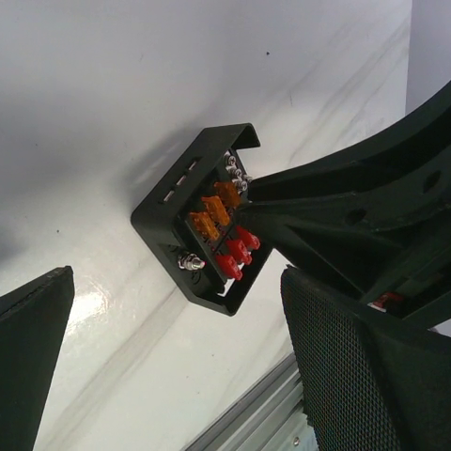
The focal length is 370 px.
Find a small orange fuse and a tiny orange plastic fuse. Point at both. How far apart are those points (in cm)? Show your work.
Small orange fuse: pixel (225, 188), depth ≈ 19.8 cm
Tiny orange plastic fuse: pixel (215, 207), depth ≈ 18.9 cm
Difference across the image ≈ 1.2 cm
Depth difference = 19.8 − 18.9 = 0.9 cm
Total distance = √(difference across the image² + depth difference²) = √(1.2² + 0.9²) = 1.5 cm
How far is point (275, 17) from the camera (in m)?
0.275
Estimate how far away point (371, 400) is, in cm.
8.1
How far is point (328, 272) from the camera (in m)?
0.164
